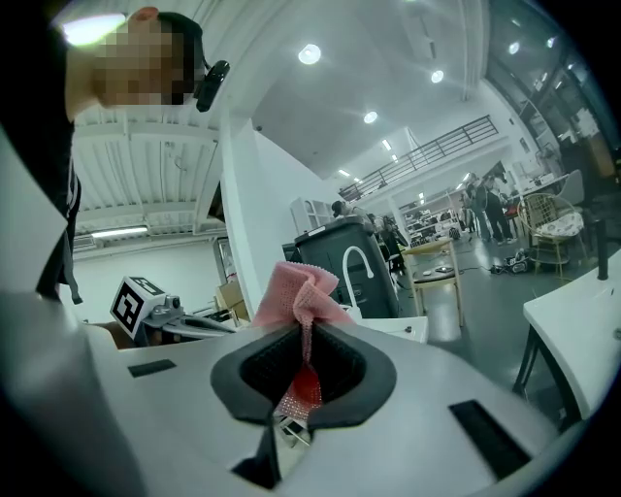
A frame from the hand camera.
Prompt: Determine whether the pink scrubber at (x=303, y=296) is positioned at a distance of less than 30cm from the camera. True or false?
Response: true

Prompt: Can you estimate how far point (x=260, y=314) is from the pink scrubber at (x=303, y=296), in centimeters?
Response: I get 3.8cm.

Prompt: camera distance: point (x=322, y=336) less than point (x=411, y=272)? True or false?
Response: true

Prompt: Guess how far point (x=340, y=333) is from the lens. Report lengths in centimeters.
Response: Depth: 8.0cm.

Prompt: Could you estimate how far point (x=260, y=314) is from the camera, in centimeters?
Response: Roughly 10.6cm from the viewpoint.

